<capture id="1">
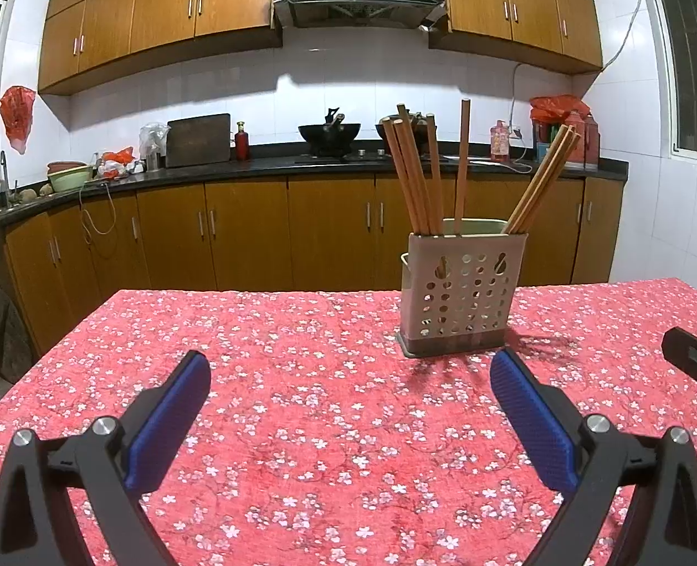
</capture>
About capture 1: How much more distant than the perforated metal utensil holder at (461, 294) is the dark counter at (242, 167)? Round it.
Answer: Around 4 ft.
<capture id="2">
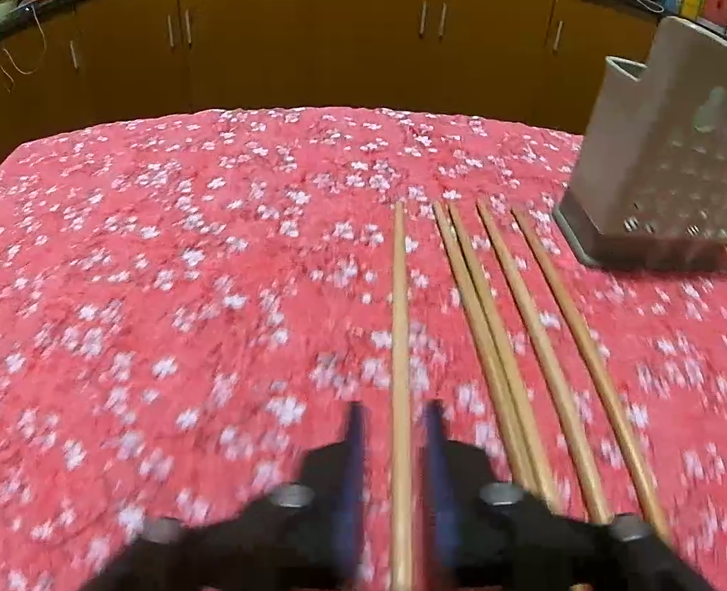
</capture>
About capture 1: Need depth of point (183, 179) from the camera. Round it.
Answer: Around 4 ft.
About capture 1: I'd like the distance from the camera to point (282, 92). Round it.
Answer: Around 6 ft.
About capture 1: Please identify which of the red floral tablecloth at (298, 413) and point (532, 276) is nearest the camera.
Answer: The red floral tablecloth at (298, 413).
